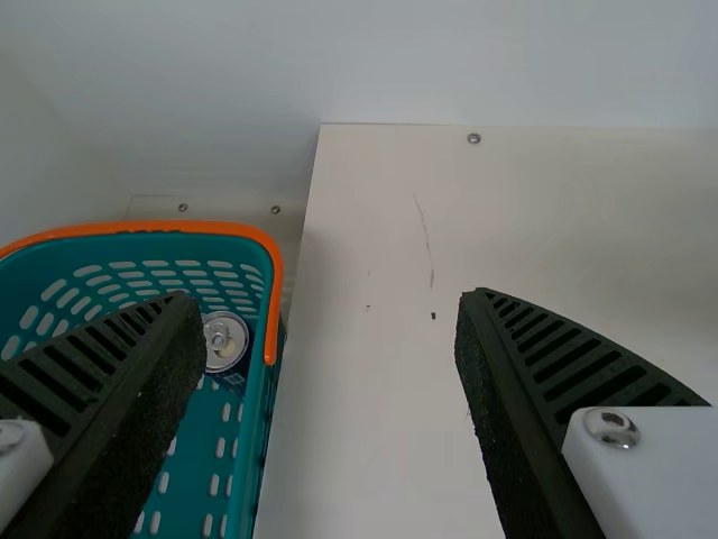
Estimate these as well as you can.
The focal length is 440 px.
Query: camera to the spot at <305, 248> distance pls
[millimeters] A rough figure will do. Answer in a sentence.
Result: The estimated depth of the spot at <305, 248> from the camera is 421 millimeters.
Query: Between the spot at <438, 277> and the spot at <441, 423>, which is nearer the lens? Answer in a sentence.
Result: Checking the spot at <441, 423> against the spot at <438, 277>, the one with less depth is the spot at <441, 423>.
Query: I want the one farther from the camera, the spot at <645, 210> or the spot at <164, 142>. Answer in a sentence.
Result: Given the spot at <645, 210> and the spot at <164, 142>, the farther one from the lens is the spot at <164, 142>.
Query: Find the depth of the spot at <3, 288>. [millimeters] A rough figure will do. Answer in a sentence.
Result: The distance between the lens and the spot at <3, 288> is 372 millimeters.
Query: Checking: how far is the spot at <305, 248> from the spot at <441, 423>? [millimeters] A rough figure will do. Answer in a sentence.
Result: Taking depth into account, the spot at <305, 248> and the spot at <441, 423> are 198 millimeters apart.
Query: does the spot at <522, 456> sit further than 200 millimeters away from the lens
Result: No.
